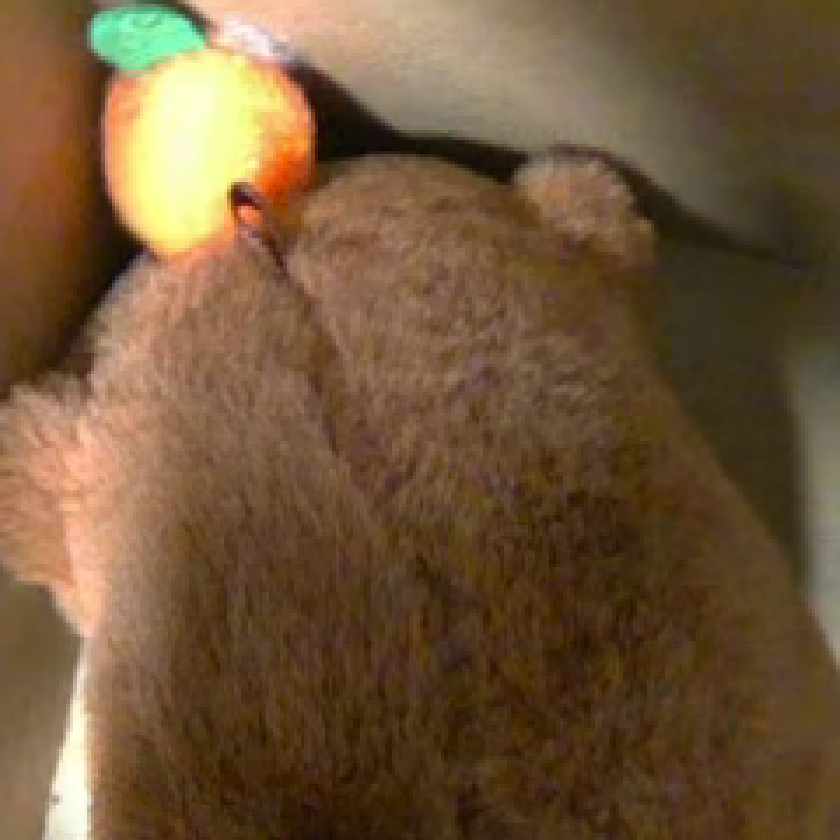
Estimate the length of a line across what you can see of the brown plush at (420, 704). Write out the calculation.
Real size ≈ 6.4 cm
Edges: (85, 783), (811, 613)
Apparent size = sqrt((811 - 85)^2 + (783 - 613)^2) = 746 px
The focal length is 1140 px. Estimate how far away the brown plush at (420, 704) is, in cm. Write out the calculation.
Distance from the camera = focal length * real size / apparent size = 1140 * 6.4 / 746 = 9.8 cm
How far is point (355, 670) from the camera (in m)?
0.090
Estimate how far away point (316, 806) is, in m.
0.087
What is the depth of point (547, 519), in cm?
9.5
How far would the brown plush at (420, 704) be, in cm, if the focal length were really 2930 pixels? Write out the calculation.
Distance from the camera = focal length * real size / apparent size = 2930 * 6.4 / 746 = 25.1 cm
